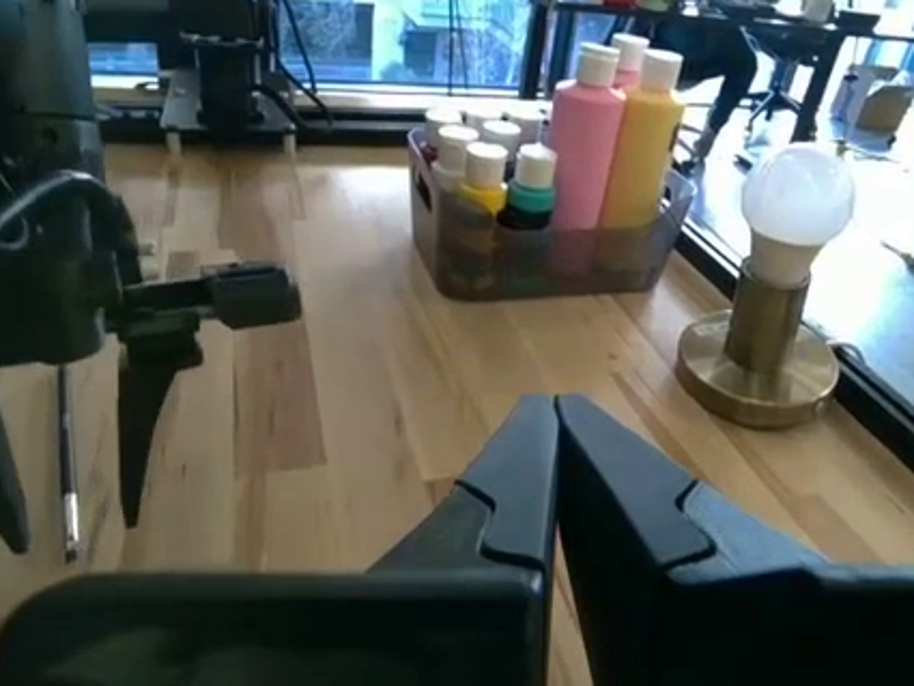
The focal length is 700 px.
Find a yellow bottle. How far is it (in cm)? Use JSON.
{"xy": [652, 112], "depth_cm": 48.2}
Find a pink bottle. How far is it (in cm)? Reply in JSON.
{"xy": [586, 104], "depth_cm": 47.0}
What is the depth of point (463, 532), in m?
0.06
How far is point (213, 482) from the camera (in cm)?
32.6
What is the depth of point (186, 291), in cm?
26.3
